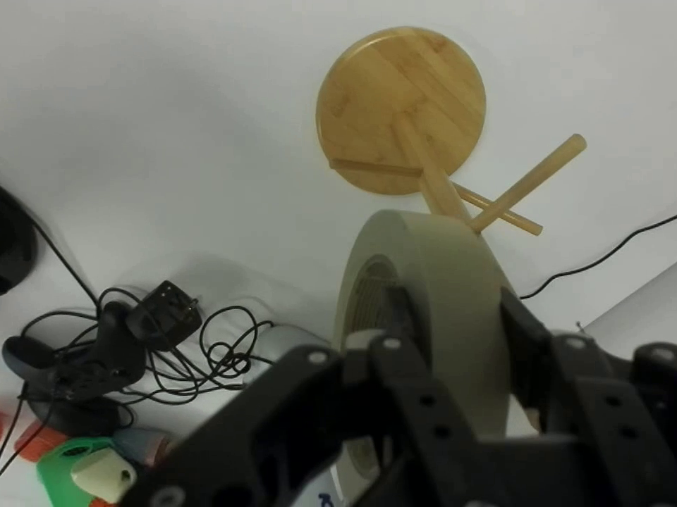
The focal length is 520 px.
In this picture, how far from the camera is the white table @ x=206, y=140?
499 millimeters or so.

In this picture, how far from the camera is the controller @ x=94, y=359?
582 millimeters or so.

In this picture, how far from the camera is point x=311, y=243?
578 millimeters or so.

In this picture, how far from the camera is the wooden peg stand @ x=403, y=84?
473 millimeters or so.

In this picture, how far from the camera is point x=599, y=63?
490 millimeters or so.

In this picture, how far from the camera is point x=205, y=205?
539 millimeters or so.

